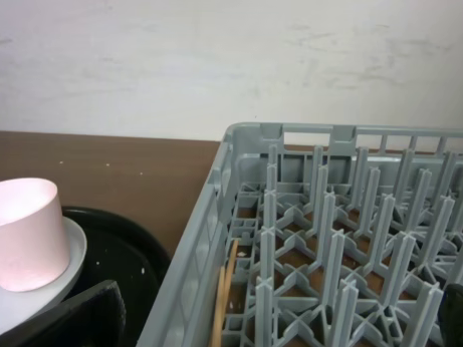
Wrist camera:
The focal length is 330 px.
- What lateral offset do the fingertips have to make up to be aligned with the pink cup? Tell me briefly.
- It's 8.3 inches left.
- Ignoring left-right and up-down, how far ahead of the fingers along the gripper's axis is the pink cup? Tell me briefly.
- Approx. 5.5 inches.
